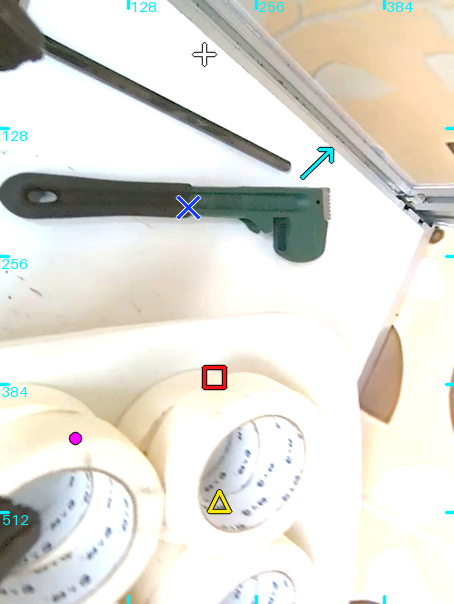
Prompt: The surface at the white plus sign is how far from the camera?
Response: 0.309 m.

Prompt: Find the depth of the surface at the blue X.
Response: 0.309 m.

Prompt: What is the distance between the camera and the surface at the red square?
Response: 0.311 m.

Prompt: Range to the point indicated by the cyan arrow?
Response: 0.383 m.

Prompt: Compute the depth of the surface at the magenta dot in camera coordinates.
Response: 0.235 m.

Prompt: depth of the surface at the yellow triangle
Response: 0.312 m.

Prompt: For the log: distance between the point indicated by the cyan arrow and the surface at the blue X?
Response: 0.148 m.

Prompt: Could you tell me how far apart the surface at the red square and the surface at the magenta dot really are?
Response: 0.099 m.

